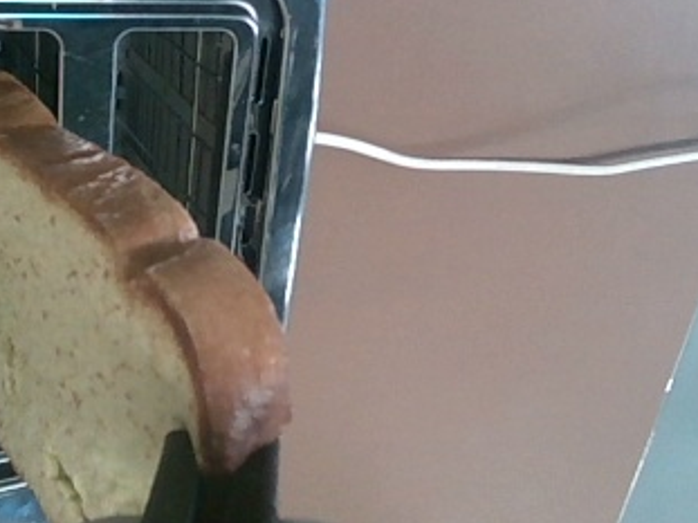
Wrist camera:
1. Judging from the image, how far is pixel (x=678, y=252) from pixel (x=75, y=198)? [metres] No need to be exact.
I'd say 0.66 metres.
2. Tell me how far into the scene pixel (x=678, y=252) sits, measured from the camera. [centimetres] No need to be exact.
Roughly 74 centimetres.
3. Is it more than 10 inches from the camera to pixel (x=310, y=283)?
Yes.
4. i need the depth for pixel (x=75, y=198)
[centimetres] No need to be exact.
Close to 17 centimetres.
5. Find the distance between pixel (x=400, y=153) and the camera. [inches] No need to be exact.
The depth is 21 inches.
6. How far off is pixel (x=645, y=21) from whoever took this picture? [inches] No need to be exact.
Roughly 24 inches.
